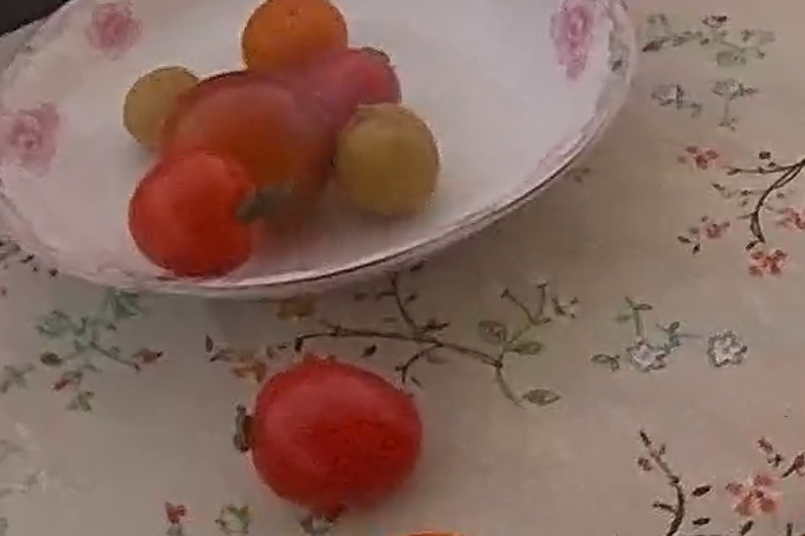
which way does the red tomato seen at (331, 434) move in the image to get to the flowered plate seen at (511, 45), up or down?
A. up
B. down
A. up
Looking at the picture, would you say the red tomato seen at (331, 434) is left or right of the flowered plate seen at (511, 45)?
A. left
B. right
A. left
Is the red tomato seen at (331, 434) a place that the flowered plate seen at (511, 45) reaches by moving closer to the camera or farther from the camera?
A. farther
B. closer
B. closer
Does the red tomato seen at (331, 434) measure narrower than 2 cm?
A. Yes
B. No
B. No
